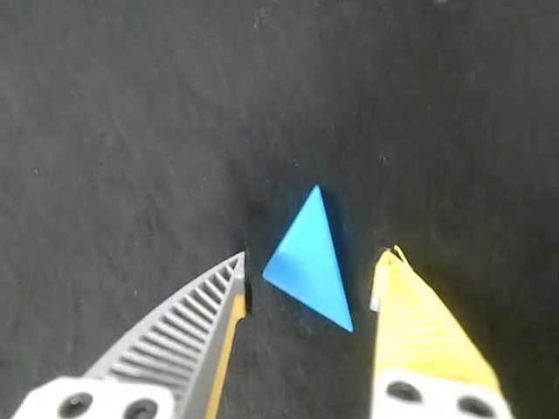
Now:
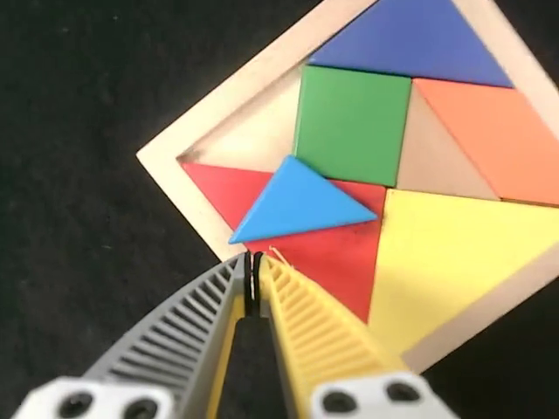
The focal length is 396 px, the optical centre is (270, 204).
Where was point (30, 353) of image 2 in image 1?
out of view
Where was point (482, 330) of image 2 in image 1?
out of view
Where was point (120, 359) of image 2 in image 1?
on the gripper
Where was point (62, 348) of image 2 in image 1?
out of view
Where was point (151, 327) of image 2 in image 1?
on the gripper
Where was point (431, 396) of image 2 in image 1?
on the gripper
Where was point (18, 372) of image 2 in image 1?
out of view
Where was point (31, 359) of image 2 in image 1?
out of view
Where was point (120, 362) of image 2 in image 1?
on the gripper
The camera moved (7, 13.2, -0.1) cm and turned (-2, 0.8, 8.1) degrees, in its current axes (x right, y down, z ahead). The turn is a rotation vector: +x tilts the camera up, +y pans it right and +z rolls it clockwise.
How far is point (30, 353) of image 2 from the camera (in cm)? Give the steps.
Match in image 1: out of view, so can't triangulate
Depth ≈ 14.8 cm
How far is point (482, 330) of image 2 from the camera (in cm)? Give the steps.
Match in image 1: out of view, so can't triangulate
Depth ≈ 14.1 cm
